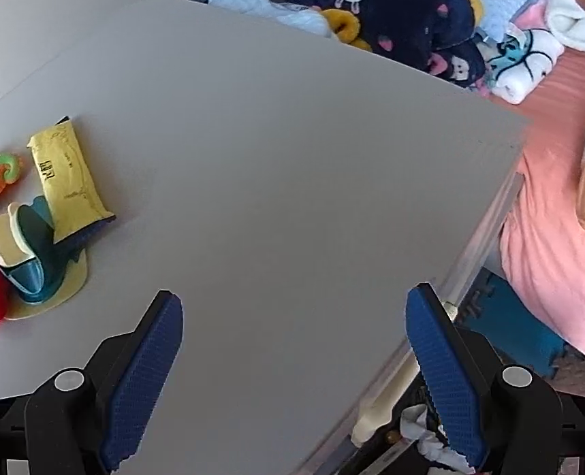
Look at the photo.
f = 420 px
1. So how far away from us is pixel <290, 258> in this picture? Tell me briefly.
The estimated depth of pixel <290, 258> from the camera is 239 millimeters.
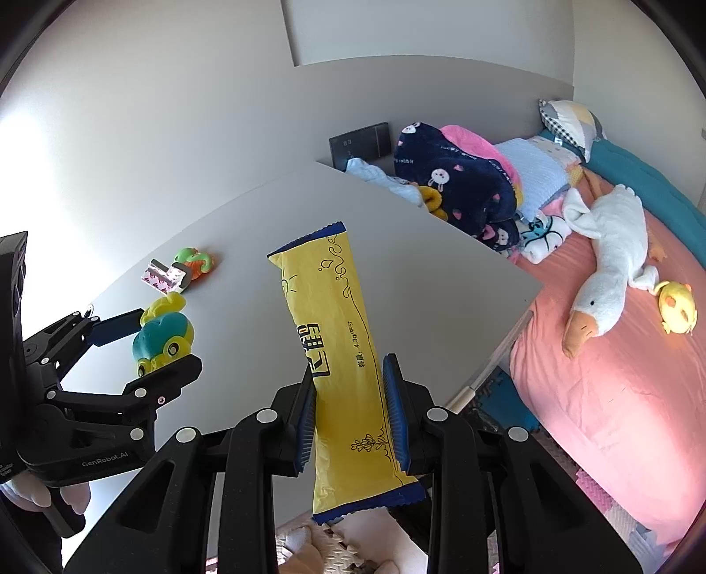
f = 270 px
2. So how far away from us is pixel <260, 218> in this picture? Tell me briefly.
The estimated depth of pixel <260, 218> from the camera is 408 millimeters.
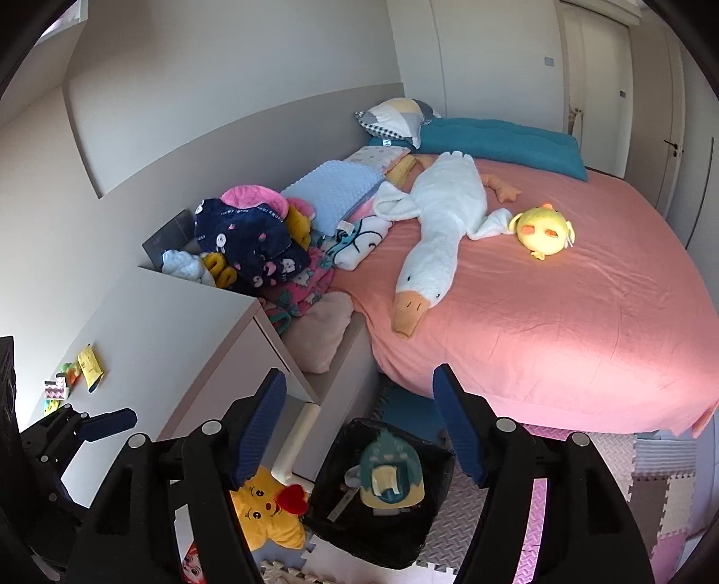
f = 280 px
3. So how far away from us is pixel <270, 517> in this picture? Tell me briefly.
The estimated depth of pixel <270, 517> from the camera is 651 millimeters.
